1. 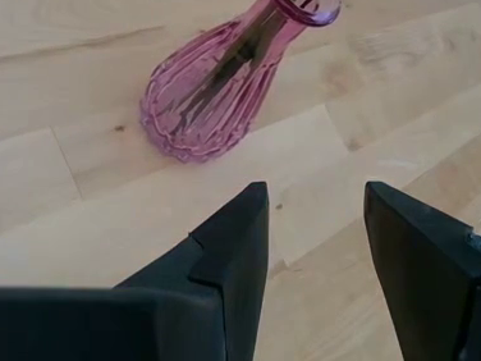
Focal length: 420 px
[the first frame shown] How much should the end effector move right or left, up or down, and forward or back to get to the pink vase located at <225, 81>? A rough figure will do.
left: 4 centimetres, up: 1 centimetre and forward: 11 centimetres
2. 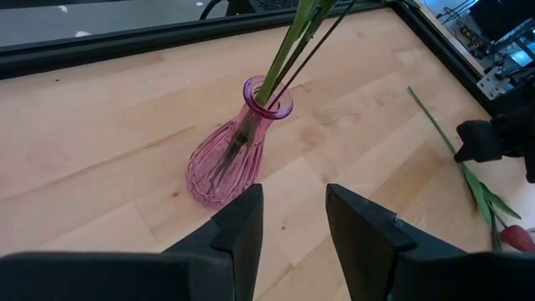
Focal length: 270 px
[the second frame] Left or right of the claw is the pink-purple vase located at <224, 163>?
left
